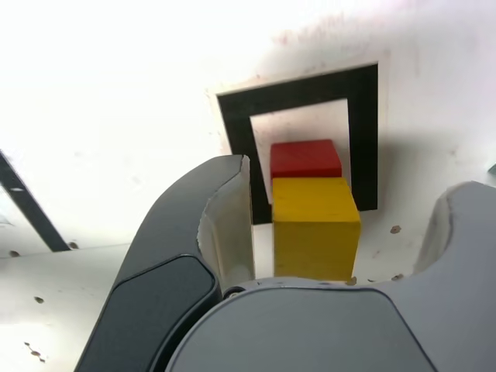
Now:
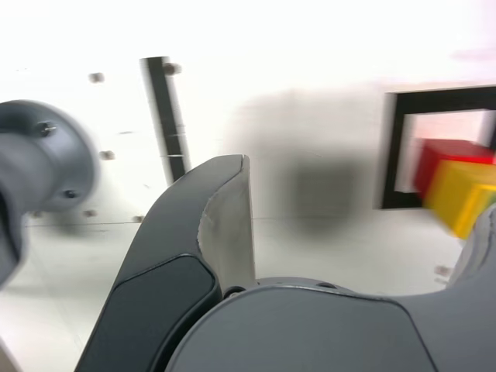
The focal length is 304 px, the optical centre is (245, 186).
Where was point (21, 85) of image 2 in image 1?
out of view
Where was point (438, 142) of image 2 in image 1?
[282, 149]
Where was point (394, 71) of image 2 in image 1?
[205, 69]
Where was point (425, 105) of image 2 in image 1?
[258, 104]
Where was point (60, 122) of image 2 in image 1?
out of view
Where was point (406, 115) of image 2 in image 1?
[240, 119]
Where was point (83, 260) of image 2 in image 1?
out of view
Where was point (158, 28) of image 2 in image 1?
out of view
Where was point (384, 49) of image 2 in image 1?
[182, 44]
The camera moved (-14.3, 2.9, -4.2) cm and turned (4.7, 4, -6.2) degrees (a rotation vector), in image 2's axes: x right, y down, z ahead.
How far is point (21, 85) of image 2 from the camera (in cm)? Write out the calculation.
In image 1: out of view, so can't triangulate
Depth ≈ 24.7 cm
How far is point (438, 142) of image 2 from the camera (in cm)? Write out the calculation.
In image 1: (282, 149)
Lens distortion: small
Corrected for the turn = (282, 149) rotated by (-4.7, -4, 6.2) degrees = (263, 177)
Shift in x = 263 - 438 = -175 px
Pixels from centre = 263 - 245 = 18 px
Depth = (focal length * move right - pixels from centre * move ahead) / shift = (304 * (-14.3) - 18 * (-4.2)) / (-175) = (-4347.2 - (-75.6)) / (-175) = -4271.6 / (-175) = 24.4 cm
